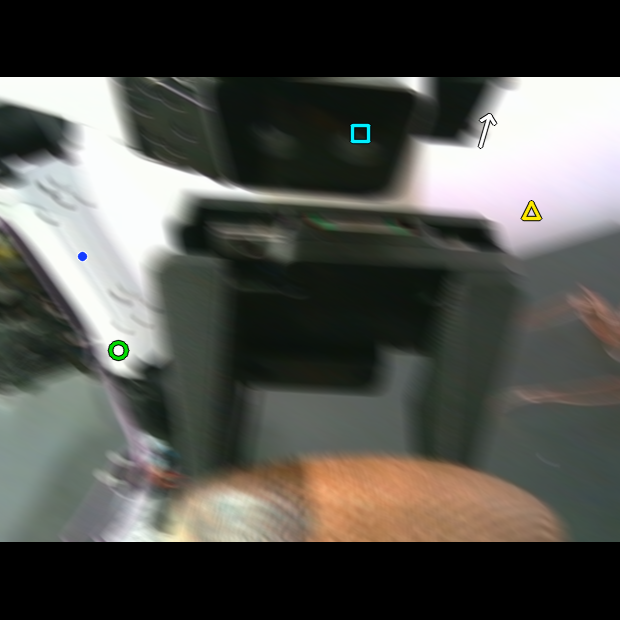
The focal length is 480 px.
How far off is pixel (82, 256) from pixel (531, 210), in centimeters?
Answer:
61.6
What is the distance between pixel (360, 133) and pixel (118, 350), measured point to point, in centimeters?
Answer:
40.2
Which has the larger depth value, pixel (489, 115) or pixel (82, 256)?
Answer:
pixel (489, 115)
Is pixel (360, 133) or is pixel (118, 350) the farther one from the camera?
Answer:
pixel (118, 350)
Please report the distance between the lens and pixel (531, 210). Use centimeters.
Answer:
70.9
